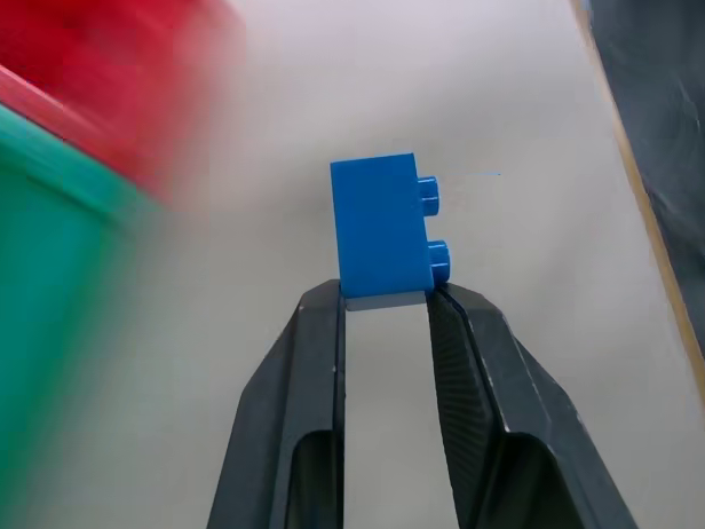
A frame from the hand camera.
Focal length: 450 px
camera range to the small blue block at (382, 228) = 9.4 cm.
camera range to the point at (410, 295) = 9.2 cm.
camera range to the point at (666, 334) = 15.5 cm.
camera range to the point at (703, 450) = 13.2 cm.
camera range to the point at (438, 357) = 8.6 cm.
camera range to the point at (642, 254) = 17.5 cm.
